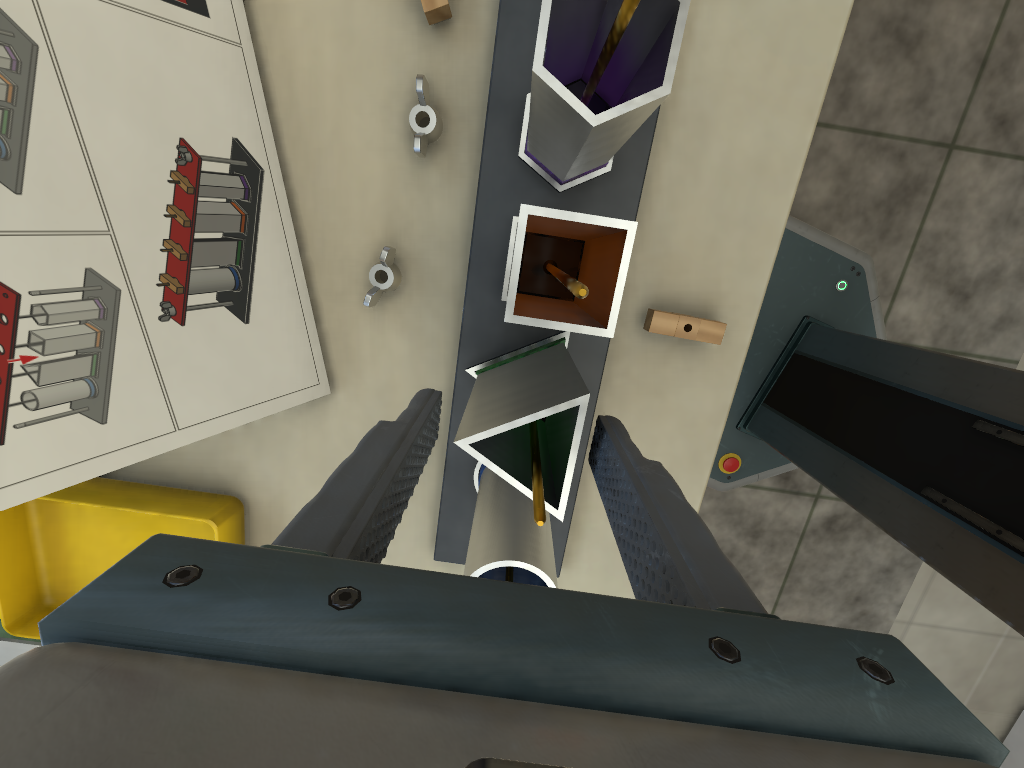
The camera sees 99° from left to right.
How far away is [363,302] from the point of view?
0.277 meters

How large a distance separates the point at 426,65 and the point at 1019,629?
681 millimetres

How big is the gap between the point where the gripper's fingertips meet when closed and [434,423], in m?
0.041

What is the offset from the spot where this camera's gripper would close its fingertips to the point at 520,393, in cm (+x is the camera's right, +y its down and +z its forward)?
(0.2, -1.5, 0.2)

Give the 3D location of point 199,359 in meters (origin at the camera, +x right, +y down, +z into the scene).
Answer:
(-0.171, -0.013, 0.241)

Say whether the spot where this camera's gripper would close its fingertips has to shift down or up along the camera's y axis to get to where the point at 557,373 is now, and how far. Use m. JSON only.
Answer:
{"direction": "up", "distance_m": 0.025}

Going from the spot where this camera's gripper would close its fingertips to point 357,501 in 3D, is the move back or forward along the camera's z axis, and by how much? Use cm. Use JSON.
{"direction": "back", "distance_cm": 9.9}

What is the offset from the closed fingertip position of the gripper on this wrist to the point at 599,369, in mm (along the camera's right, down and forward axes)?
(57, -30, 91)

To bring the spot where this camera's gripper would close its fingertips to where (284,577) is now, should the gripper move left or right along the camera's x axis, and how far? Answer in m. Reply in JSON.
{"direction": "left", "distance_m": 0.037}

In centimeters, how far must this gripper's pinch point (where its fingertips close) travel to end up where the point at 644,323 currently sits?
13.8

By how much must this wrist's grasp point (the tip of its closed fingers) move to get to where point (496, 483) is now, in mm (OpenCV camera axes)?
(-12, 40, 59)

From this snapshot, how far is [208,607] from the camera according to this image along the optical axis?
6.1cm

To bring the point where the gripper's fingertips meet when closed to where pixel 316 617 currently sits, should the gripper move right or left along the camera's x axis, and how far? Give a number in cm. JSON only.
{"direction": "left", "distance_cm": 3.0}

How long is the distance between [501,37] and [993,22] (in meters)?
1.359

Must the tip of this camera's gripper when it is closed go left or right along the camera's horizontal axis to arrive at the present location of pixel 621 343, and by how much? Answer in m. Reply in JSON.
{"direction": "right", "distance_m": 0.074}

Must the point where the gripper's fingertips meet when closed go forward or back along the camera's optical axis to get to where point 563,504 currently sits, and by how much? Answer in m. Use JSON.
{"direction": "back", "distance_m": 0.020}

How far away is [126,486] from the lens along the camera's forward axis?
0.331m

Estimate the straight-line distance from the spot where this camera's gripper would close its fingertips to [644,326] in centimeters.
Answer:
13.6

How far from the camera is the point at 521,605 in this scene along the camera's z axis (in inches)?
2.76

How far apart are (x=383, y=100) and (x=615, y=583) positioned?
384 millimetres
